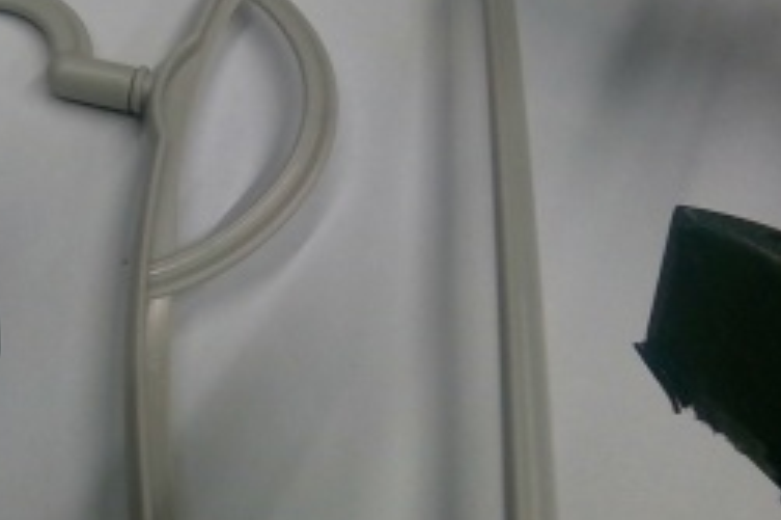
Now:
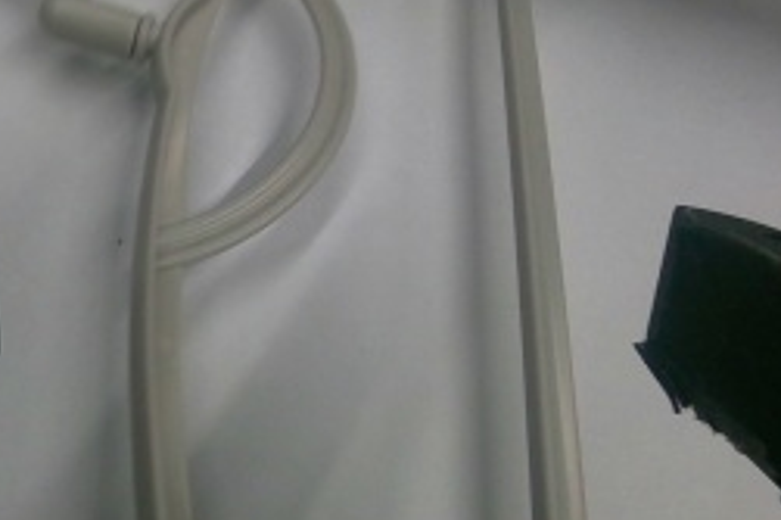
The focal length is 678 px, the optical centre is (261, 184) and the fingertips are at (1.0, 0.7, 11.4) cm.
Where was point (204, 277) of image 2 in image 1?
[193, 303]
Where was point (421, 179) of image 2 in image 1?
[400, 200]
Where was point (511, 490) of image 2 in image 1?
[480, 489]
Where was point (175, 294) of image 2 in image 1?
[165, 317]
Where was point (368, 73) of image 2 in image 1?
[351, 101]
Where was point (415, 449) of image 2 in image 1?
[385, 452]
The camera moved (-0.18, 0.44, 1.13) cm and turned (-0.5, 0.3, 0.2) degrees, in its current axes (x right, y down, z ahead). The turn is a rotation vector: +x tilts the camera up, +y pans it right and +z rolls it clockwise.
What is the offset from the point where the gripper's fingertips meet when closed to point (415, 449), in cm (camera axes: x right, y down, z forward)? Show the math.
Same point in image 1: (385, 452)
Lens distortion: small, but there's too little parallax to triangulate reliably
Depth by eye ≈ 15.1 cm
Right of the camera = (x − centre x) × depth / focal length = (415 − 261) × 15.1 / 678 = 3.4 cm
Down from the camera = (y − centre y) × depth / focal length = (449 − 184) × 15.1 / 678 = 5.9 cm
From the fingertips = (right, down, depth) − fingertips = (3.4, 5.9, 15.1) − (1.0, 0.7, 11.4) = (2.4, 5.2, 3.7) cm
Would closing now pinch that exact spot? no
